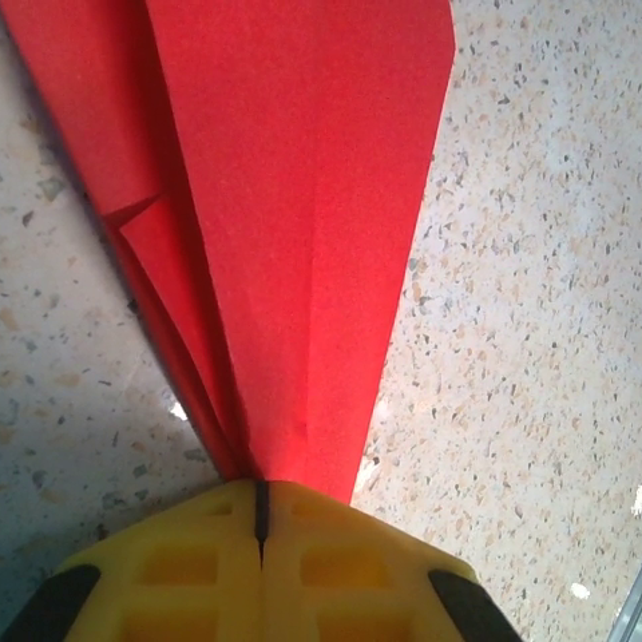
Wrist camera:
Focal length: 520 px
Operator: Which way, and how far, should the hand shift sideways to be centered on the red paper at (296,201)? Answer in a sentence.
Robot: Laterally, the red paper at (296,201) lies away from the gripper tips by 0.5 cm right.
Operator: tcp to the red paper at (296,201) along the approach axis, how far
Answer in a sentence.
Robot: Looking down the gripper's axis, the fingertips are behind the red paper at (296,201) by 2.2 cm.
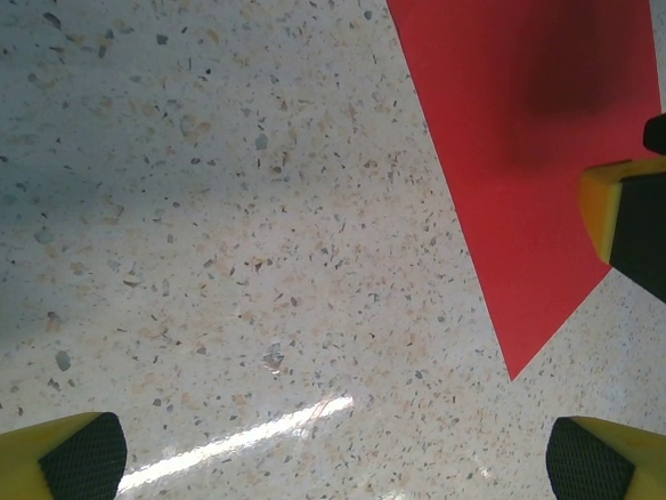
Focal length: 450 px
Operator: Which way, and how far, should the hand shift sideways to be centered on the sheet at (534,171)? Answer in a sentence.
Robot: Laterally, the sheet at (534,171) lies away from the gripper tips by 9.9 cm right.
Operator: tcp to the sheet at (534,171) along the approach axis, how far
Answer in a sentence.
Robot: Looking down the gripper's axis, the fingertips are behind the sheet at (534,171) by 15.4 cm.
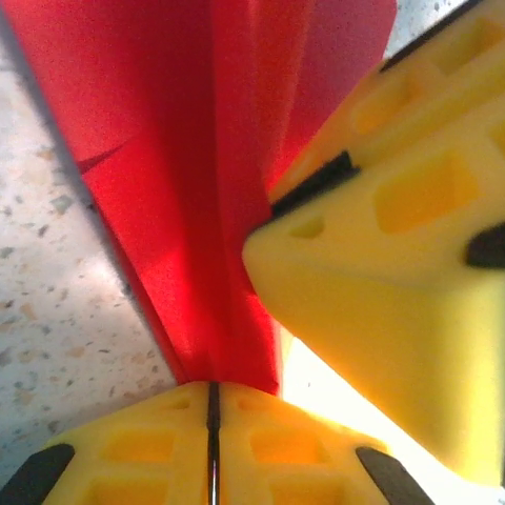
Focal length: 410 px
Operator: Which way, and how far, should the hand shift sideways to be centered on the red paper at (187,179)? Answer in a sentence.
Robot: Laterally, the red paper at (187,179) lies away from the gripper tips by 0.5 cm left.
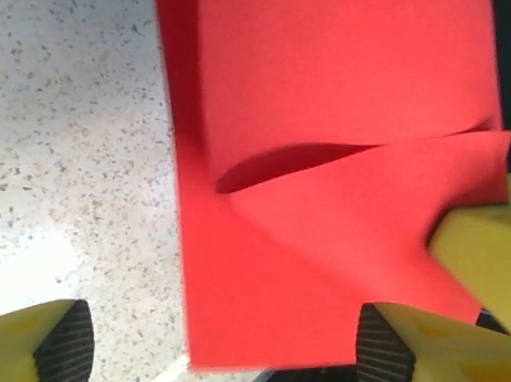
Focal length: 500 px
Operator: Which way, and how far, should the hand shift sideways to be centered on the paper at (333,14)? Answer in a sentence.
Robot: Laterally, the paper at (333,14) lies away from the gripper tips by 2.6 cm right.
